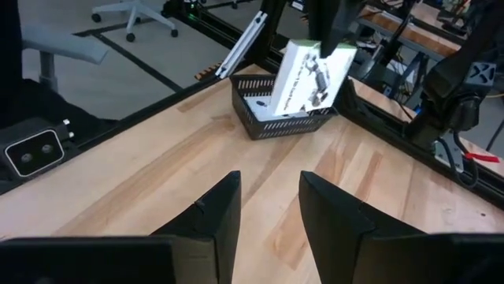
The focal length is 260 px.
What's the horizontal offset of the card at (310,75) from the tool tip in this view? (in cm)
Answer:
In the left-right direction, the card at (310,75) is displaced from the claw by 6.2 centimeters to the right.
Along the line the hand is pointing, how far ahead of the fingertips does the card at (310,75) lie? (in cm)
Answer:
Measured along the approach axis, the fingertips are short of the card at (310,75) by 22.4 centimeters.
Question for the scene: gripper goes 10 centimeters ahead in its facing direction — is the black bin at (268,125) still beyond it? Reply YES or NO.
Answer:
YES
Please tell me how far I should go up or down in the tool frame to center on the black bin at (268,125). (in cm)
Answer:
The up/down move of the end effector in its own frame that lines it up with the black bin at (268,125) is 5.4 centimeters down.
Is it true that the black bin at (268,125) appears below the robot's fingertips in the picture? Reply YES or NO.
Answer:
NO.
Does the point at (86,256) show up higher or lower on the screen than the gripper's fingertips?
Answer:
In the image, the point at (86,256) appears lower than the gripper's fingertips.
